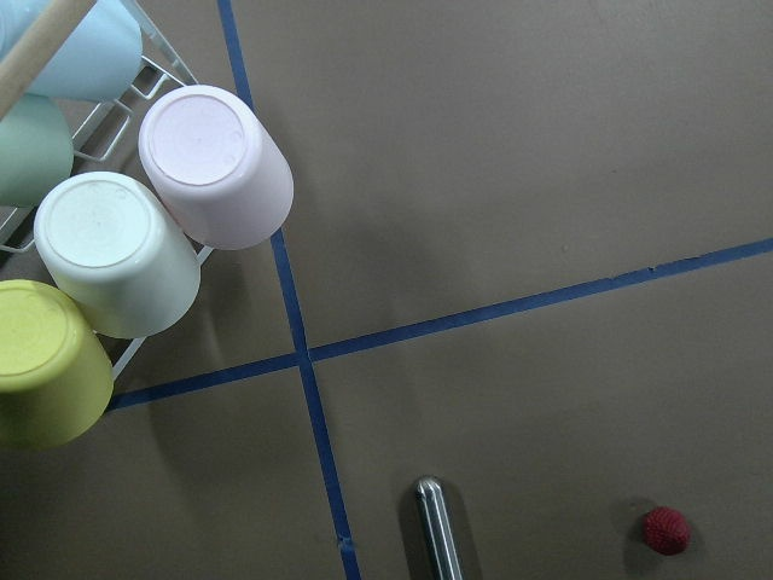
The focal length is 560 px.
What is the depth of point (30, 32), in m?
0.242
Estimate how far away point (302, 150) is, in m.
0.419
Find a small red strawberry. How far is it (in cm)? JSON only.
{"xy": [667, 528], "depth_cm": 37.6}
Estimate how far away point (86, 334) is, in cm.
27.7
